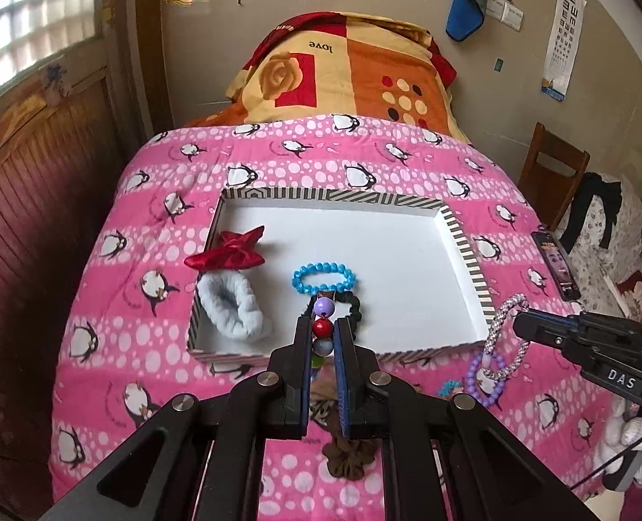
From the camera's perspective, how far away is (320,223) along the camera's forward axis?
14.75 inches

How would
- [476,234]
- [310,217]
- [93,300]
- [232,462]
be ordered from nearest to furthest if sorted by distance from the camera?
[232,462], [93,300], [310,217], [476,234]

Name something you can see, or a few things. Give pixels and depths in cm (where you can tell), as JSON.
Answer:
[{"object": "black scrunchie", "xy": [354, 311]}, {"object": "pink penguin quilt", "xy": [137, 326], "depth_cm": 25.0}, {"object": "striped tray", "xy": [466, 255], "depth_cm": 33.7}, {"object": "red bow", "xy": [229, 253], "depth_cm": 26.3}, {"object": "white fluffy scrunchie", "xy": [232, 308], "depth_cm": 25.0}, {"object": "blue bead bracelet", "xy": [324, 277]}]

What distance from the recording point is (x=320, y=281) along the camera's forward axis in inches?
12.51

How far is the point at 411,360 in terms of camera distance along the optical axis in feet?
0.88

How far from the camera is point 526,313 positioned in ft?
0.49

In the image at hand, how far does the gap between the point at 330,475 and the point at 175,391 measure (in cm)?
16.8

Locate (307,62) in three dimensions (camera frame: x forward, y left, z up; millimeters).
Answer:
(496, 30, 443)

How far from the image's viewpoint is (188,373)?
235 millimetres

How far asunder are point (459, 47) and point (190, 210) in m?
0.86

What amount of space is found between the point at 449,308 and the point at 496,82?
0.86m

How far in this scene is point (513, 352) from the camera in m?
0.28

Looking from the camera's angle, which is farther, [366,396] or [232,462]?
[366,396]

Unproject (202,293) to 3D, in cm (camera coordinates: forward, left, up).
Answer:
(24.4, 11.3, -3.2)

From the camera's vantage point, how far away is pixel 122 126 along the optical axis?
48.8 centimetres

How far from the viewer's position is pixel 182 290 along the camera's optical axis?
290mm

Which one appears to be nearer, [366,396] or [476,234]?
[366,396]

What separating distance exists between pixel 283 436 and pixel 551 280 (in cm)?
53.7
